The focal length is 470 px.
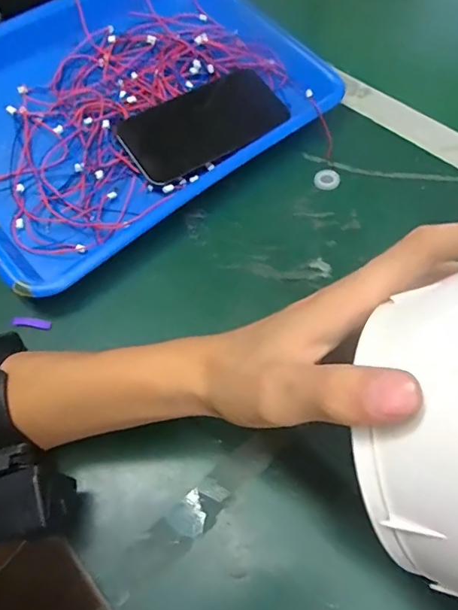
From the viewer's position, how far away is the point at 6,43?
41.2 cm

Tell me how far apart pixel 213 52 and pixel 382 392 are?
0.40 meters

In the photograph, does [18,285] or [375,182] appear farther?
[375,182]

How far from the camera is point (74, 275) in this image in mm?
326

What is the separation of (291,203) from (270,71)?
153 millimetres

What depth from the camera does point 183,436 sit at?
28.2 cm

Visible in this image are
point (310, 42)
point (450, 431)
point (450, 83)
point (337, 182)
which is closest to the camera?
point (450, 431)

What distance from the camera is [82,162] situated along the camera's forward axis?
390 millimetres

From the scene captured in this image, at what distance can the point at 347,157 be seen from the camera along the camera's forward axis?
0.40 m

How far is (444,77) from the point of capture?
3.564 ft

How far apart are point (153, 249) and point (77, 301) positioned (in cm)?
6.5

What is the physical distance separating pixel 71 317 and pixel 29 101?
8.21 inches

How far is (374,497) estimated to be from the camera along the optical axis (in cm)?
16.1

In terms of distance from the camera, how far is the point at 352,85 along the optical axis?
0.45 m

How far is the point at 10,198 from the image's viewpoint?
1.224 ft

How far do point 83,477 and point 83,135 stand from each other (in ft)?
0.91

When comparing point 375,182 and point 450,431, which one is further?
point 375,182

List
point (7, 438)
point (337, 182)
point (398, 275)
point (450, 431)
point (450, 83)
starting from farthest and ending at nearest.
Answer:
point (450, 83) > point (337, 182) > point (7, 438) > point (398, 275) > point (450, 431)

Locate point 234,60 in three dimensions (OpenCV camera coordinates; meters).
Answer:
(0.005, -0.231, 0.439)

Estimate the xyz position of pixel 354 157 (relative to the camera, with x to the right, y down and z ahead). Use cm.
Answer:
(10.8, -12.7, 40.1)

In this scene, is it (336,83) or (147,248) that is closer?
(147,248)

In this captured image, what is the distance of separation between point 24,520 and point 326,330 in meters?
0.18

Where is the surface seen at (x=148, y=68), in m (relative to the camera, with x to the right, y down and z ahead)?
(-0.074, -0.217, 0.425)
